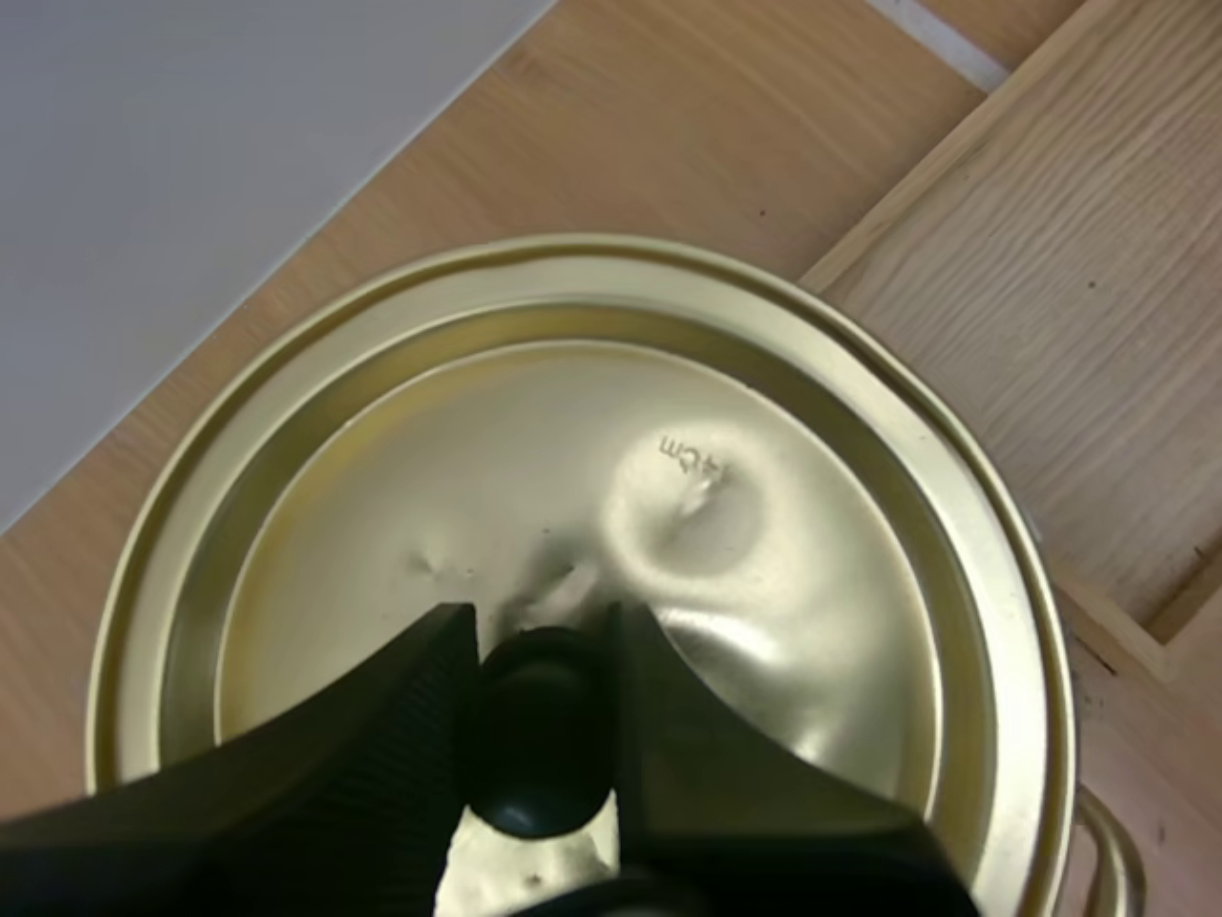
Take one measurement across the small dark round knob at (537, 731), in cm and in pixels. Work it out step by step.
Physical size ≈ 3.2 cm
Edge pixels: (537, 629), (537, 837)
Size in pixels = 837 - 629 = 208 px
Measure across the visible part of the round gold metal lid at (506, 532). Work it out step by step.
Physical size ≈ 15.6 cm
Edge pixels: (159, 483), (1050, 609)
Size in pixels = √((1050 - 159)² + (609 - 483)²) = 900 px
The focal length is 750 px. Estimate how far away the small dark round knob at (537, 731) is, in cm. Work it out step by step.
Distance from the camera = focal length × physical size / size in pixels = 750 × 3.2 / 208 = 11.5 cm
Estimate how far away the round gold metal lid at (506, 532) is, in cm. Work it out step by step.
Distance from the camera = focal length × physical size / size in pixels = 750 × 15.6 / 900 = 13.0 cm
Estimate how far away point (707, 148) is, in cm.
27.1
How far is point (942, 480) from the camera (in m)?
0.13
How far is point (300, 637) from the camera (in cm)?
14.0
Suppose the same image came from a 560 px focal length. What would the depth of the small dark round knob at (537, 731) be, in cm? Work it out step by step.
Distance from the camera = focal length × physical size / size in pixels = 560 × 3.2 / 208 = 8.6 cm
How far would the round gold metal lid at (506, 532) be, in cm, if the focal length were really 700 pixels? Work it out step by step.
Distance from the camera = focal length × physical size / size in pixels = 700 × 15.6 / 900 = 12.1 cm
